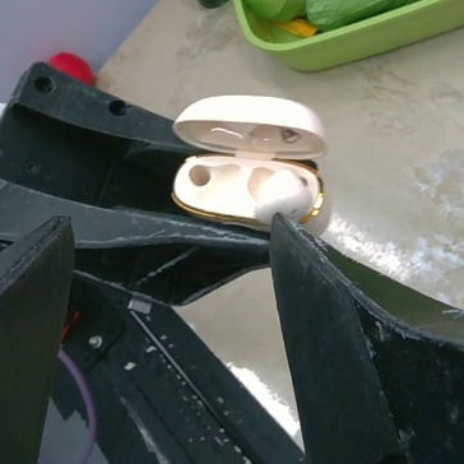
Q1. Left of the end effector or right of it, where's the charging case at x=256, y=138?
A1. right

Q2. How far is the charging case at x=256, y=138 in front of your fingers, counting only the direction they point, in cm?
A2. 3.0 cm

